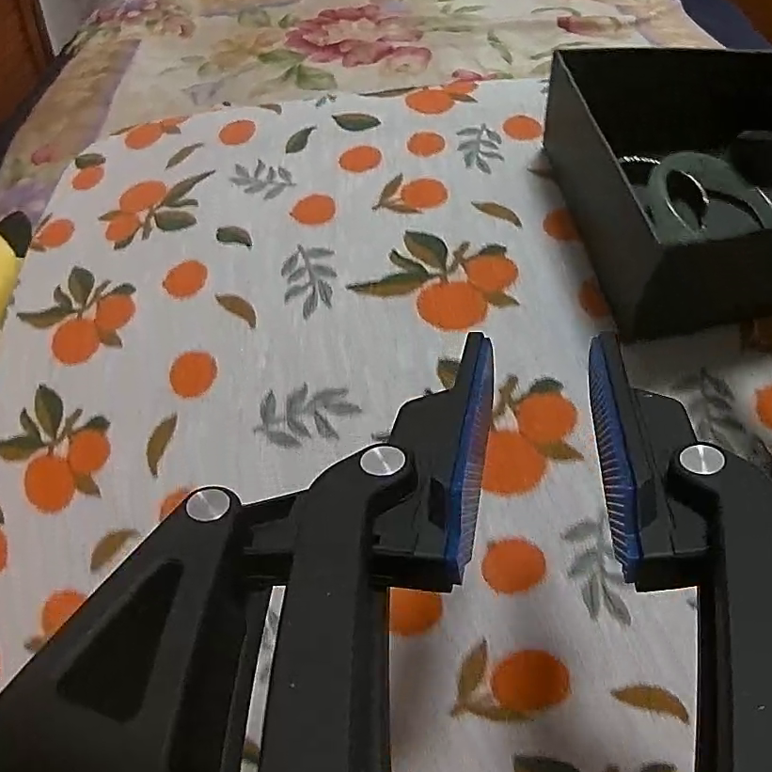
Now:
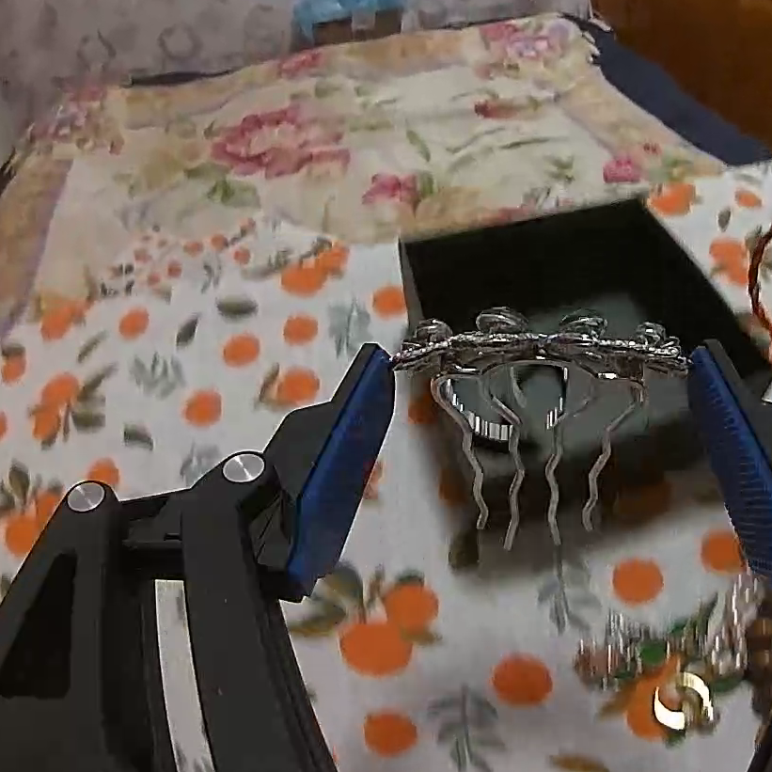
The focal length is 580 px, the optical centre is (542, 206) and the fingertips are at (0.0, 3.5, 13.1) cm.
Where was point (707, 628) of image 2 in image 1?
out of view
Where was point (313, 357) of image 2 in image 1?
[440, 169]
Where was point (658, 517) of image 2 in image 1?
out of view
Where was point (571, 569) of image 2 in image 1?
[714, 389]
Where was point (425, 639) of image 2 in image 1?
[560, 455]
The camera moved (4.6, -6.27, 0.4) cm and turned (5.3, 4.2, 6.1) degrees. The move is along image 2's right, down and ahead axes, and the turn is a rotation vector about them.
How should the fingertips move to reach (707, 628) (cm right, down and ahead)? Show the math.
Same point in image 1: out of view, so can't triangulate
Estimated depth ~ 17.3 cm
Right of the camera ~ 6.4 cm
Down from the camera ~ 16.3 cm
From the fingertips = (right, down, depth) - fingertips = (6.4, 16.3, 17.3) - (0.0, 3.5, 13.1) = (6.4, 12.8, 4.2) cm
Between the fingers? no
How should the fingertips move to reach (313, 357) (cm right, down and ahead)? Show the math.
Same point in image 1: (440, 169)
Lens distortion: too large to triangulate
Estimated depth ~ 27.0 cm
Right of the camera ~ -11.6 cm
Down from the camera ~ 7.7 cm
From the fingertips = (right, down, depth) - fingertips = (-11.6, 7.7, 27.0) - (0.0, 3.5, 13.1) = (-11.6, 4.2, 13.9) cm
Between the fingers? no
